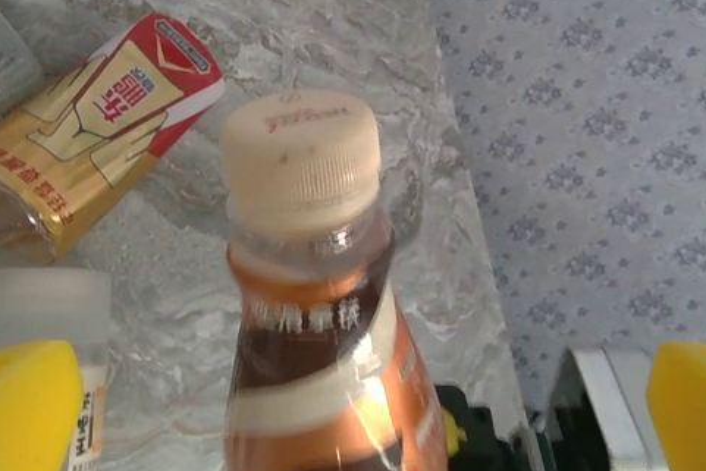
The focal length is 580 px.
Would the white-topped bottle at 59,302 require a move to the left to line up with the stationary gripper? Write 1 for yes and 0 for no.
0

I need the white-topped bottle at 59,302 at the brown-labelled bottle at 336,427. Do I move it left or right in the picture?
right

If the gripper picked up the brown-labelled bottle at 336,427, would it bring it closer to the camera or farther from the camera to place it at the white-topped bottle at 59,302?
farther

